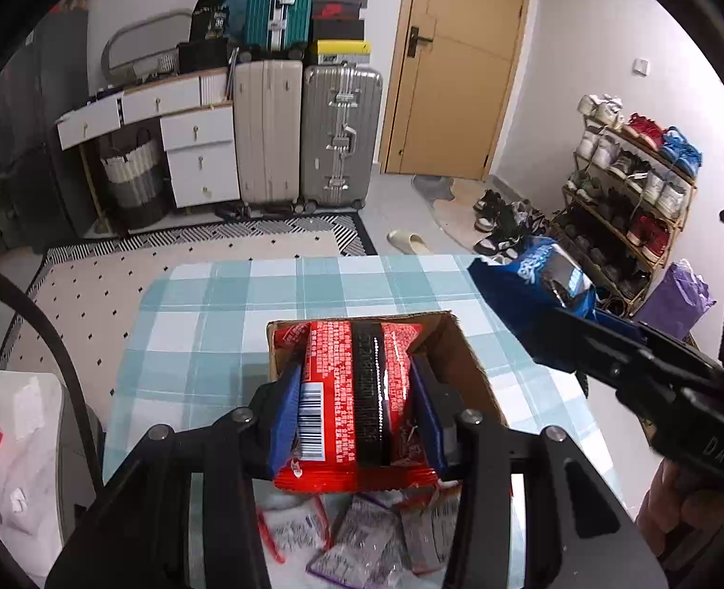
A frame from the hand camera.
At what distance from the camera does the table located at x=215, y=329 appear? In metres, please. 0.443 m
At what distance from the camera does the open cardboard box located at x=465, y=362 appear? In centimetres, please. 32.0 cm
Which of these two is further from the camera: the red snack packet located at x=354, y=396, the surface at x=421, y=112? the surface at x=421, y=112
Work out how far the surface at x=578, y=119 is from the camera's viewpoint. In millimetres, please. 1387 mm
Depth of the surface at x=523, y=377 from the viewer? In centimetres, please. 42.8 cm
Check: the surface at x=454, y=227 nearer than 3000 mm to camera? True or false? true
